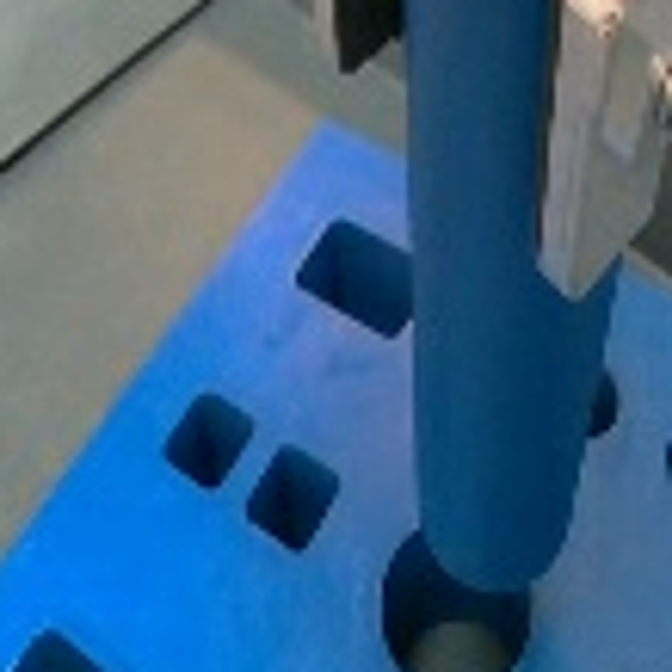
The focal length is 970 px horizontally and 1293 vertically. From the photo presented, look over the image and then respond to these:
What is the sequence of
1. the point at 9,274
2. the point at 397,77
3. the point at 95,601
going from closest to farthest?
the point at 95,601, the point at 9,274, the point at 397,77

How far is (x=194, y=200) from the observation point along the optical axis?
1.420ft

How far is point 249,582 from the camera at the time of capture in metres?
0.282

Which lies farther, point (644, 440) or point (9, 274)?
point (9, 274)

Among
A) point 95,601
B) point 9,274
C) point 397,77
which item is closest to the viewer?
point 95,601

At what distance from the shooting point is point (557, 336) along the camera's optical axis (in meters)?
0.172

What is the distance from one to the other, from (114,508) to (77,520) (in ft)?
0.036

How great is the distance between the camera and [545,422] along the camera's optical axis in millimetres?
190

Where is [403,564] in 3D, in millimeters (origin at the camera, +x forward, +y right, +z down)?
(288, 21, 51)

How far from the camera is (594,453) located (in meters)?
0.288

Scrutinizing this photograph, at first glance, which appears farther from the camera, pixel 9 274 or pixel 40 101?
pixel 40 101

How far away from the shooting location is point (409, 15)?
134 mm

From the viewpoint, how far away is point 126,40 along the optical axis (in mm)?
479

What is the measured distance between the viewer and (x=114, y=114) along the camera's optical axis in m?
0.466

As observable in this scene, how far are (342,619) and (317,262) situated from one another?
109mm

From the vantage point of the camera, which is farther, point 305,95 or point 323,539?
point 305,95

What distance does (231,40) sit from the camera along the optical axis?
1.589 feet

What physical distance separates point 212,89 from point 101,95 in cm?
5.4

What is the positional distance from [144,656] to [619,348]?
0.161 m

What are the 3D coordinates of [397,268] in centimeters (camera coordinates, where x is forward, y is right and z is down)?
(34.0, 2.2, -1.8)

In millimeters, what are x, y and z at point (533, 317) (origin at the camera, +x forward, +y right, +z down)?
(168, 35, -2)

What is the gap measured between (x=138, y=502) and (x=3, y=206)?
0.188 meters
